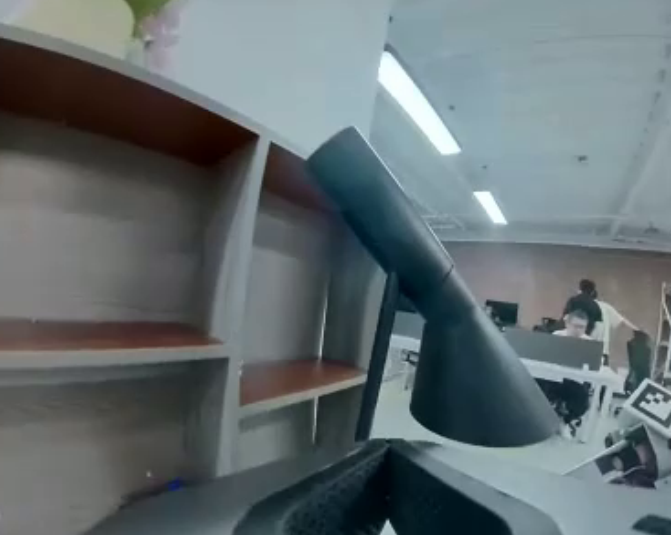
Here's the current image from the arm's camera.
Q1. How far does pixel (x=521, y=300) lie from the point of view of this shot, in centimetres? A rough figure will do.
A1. roughly 374 cm

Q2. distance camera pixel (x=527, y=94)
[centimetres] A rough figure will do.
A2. roughly 170 cm

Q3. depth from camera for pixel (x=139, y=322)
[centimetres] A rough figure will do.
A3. roughly 31 cm

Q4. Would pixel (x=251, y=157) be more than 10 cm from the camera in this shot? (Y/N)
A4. Y

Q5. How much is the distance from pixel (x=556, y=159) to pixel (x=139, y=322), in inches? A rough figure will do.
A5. roughly 135 in

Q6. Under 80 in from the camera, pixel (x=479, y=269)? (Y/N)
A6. N

